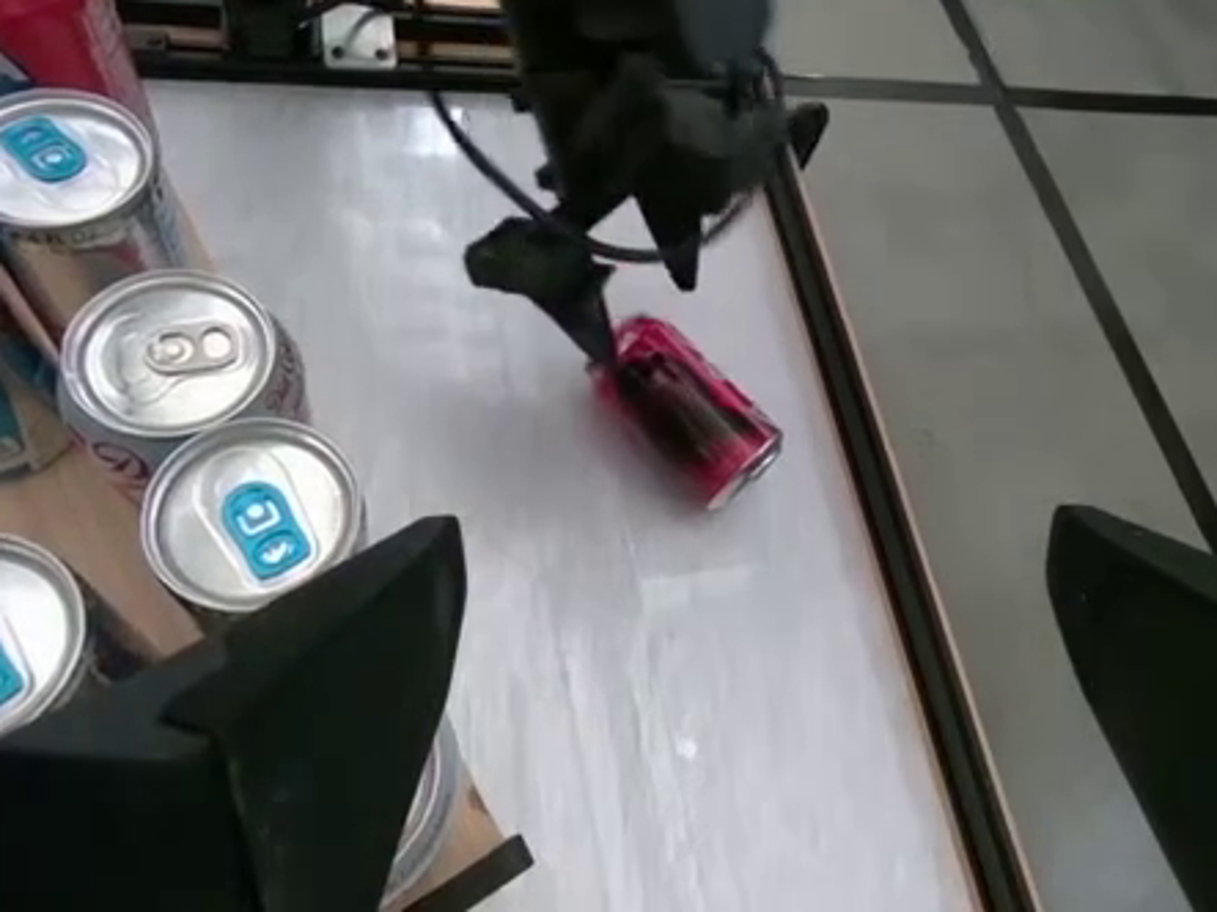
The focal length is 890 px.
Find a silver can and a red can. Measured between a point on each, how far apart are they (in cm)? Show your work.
Silver can: pixel (179, 352), depth ≈ 24.9 cm
Red can: pixel (674, 399), depth ≈ 51.9 cm
Gap in the image plane ≈ 14.3 cm
Depth gap = 51.9 - 24.9 = 27.0 cm
Total distance = √(gap in the image plane² + depth gap²) = √(14.3² + 27.0²) = 30.6 cm
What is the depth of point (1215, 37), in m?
2.672
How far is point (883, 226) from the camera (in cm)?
194.3
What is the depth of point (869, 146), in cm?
205.6
